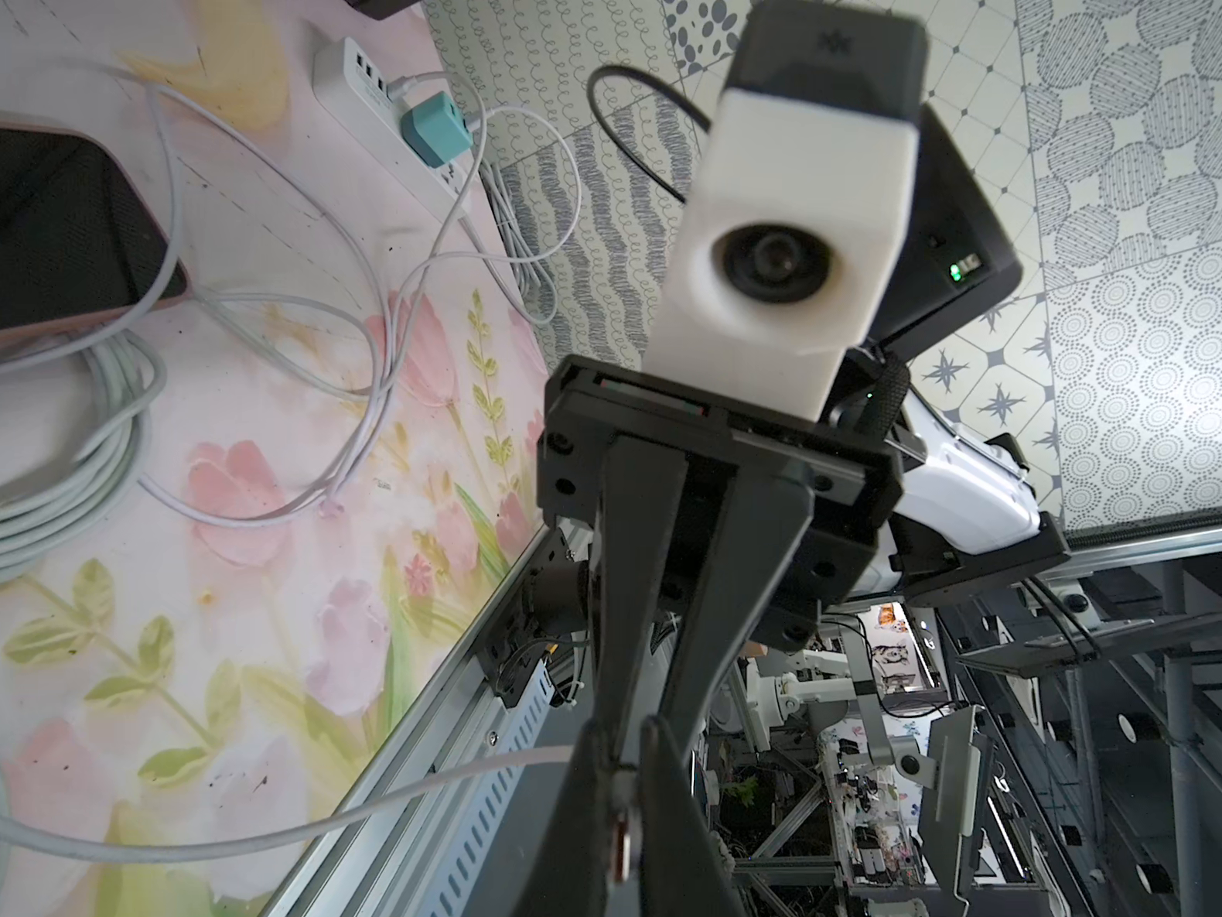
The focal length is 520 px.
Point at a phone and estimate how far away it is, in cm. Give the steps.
Position in the image: (27, 240)
Opposite edges: (28, 128), (28, 336)
Size in the image = 336 - 128 = 208 px
Real size: about 8.6 cm
Depth = focal length * real size / size in the image = 520 * 8.6 / 208 = 21.5 cm
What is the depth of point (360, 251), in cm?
41.1
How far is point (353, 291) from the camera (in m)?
0.401
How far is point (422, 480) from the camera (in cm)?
42.8
